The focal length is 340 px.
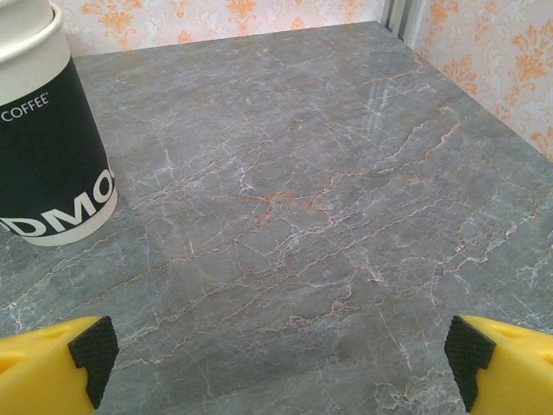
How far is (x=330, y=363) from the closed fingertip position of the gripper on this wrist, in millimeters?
76

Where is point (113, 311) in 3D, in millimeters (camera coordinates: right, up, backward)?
(-85, -55, -172)

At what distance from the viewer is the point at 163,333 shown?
0.538 feet

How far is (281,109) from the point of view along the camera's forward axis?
29.4 cm

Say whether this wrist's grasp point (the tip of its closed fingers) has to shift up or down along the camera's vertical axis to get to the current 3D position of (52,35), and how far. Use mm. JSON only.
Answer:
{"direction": "up", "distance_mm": 105}

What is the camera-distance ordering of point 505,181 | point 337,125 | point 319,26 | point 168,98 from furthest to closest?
point 319,26
point 168,98
point 337,125
point 505,181

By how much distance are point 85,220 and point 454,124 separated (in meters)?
0.282

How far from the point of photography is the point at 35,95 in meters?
0.139

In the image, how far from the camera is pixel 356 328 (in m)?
0.166

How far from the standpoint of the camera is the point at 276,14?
418 mm

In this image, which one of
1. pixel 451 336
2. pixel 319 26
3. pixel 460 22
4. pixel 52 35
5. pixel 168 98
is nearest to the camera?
pixel 451 336

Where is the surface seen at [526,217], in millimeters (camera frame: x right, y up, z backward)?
(157, -8, -213)

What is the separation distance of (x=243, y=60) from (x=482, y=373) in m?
0.346

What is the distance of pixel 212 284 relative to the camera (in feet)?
0.597

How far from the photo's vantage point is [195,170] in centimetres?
24.1

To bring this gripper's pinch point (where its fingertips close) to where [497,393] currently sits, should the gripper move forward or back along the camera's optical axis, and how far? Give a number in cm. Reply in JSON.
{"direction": "back", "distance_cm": 1.9}

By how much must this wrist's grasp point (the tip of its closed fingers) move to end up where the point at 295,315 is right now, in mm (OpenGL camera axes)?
(7, -21, -77)

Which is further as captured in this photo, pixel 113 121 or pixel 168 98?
pixel 168 98

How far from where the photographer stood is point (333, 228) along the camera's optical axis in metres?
0.207

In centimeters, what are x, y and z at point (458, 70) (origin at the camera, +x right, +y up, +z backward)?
(20.6, 15.5, -38.7)

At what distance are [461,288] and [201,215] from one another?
15.6cm

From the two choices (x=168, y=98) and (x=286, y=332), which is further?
(x=168, y=98)

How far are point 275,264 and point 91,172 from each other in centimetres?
11.3

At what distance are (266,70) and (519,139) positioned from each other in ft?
0.765

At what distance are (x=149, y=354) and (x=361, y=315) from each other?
0.104 meters

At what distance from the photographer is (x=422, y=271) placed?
18.7cm

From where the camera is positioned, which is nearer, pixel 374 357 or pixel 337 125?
pixel 374 357
